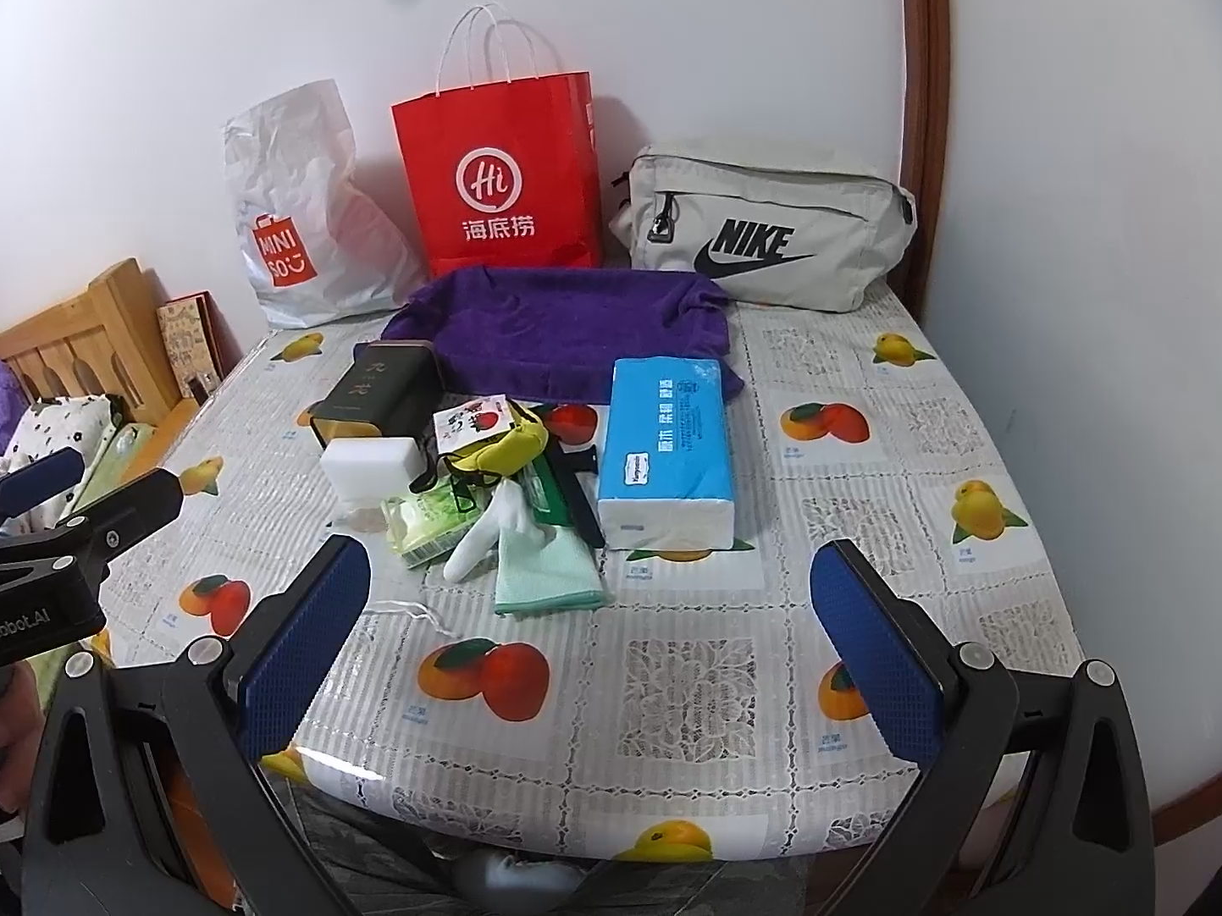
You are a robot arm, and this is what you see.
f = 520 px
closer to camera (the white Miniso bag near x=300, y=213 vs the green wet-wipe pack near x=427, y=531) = the green wet-wipe pack
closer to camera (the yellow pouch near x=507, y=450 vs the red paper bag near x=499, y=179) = the yellow pouch
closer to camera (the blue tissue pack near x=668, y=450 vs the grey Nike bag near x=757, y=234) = the blue tissue pack
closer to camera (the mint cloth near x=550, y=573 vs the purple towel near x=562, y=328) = the mint cloth
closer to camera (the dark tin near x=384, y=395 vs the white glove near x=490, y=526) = the white glove
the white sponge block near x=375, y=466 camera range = 14.9 in
